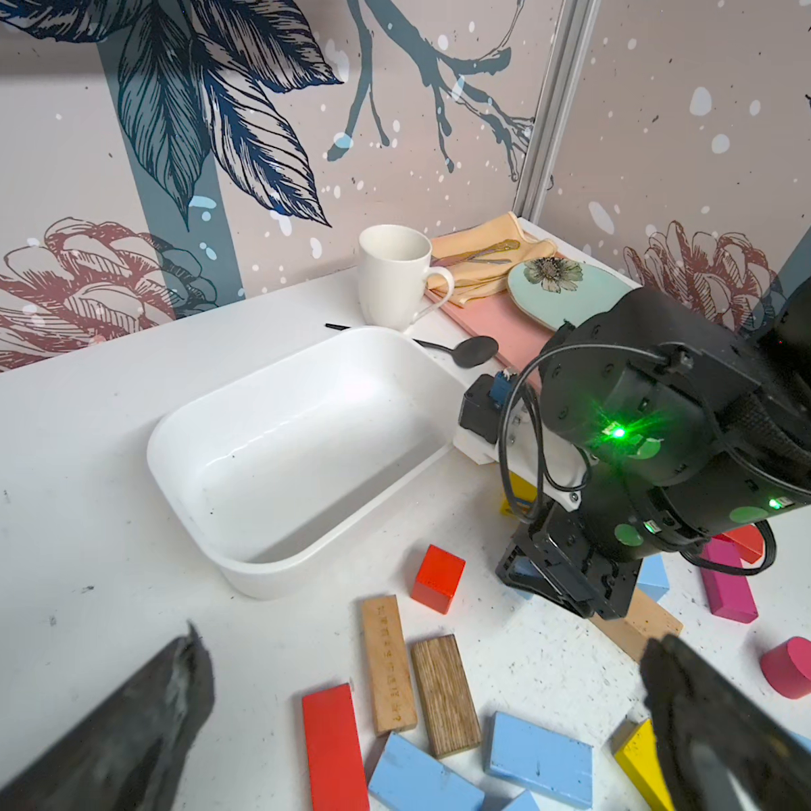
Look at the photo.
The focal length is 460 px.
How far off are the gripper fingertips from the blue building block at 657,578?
That's about 12 inches.

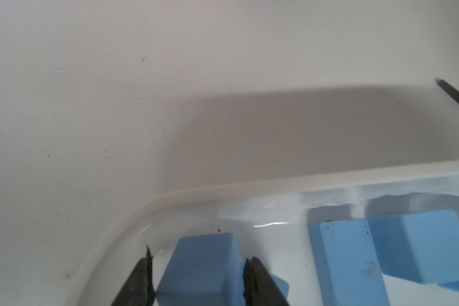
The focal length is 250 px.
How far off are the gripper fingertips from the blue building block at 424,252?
That's about 5 inches.

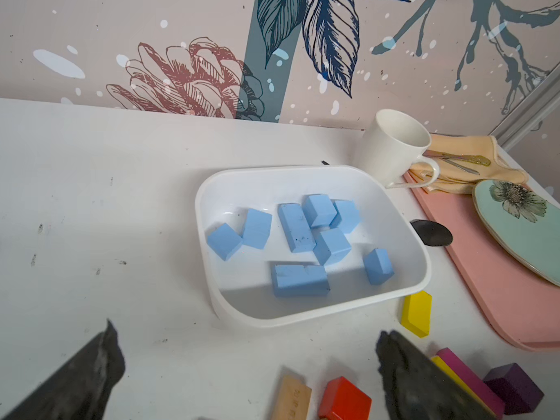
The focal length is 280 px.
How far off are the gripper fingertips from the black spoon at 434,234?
That's about 16 inches.

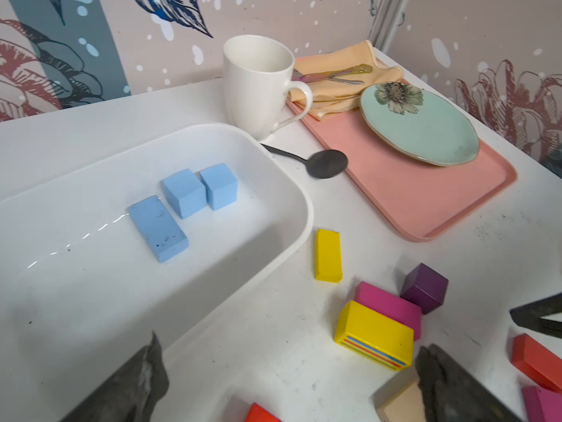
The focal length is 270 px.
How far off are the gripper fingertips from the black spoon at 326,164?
That's about 11 inches.

